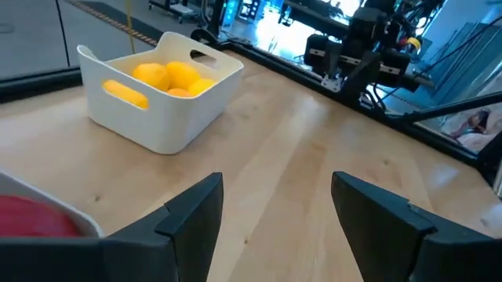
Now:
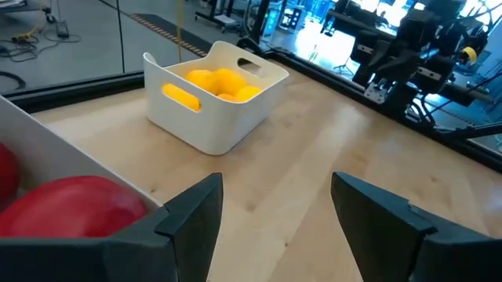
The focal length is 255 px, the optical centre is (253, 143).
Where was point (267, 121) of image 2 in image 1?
[225, 114]
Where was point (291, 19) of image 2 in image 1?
[250, 8]
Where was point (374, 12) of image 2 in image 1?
[329, 3]
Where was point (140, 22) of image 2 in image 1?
[86, 10]
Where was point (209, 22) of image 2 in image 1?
[165, 11]
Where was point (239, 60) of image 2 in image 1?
[192, 52]
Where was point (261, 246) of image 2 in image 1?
[220, 246]
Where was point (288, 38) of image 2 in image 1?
[248, 28]
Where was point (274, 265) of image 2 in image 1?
[234, 265]
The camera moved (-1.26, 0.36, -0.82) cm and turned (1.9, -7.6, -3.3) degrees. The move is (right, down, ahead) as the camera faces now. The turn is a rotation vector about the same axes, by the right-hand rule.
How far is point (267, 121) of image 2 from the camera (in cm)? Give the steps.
In image 1: (225, 114)
Lens distortion: small
Without the rotation = (225, 114) rotated by (-1.9, 7.6, 3.3) degrees = (260, 122)
Parallax in x = 260 - 267 = -7 px, too small to triangulate
Depth by eye ≈ 43.2 cm
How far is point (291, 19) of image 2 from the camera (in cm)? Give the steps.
In image 1: (250, 8)
Lens distortion: small
Without the rotation = (250, 8) rotated by (-1.9, 7.6, 3.3) degrees = (291, 18)
Parallax in y = 18 - 19 = -1 px, too small to triangulate
Depth by eye ≈ 539.4 cm
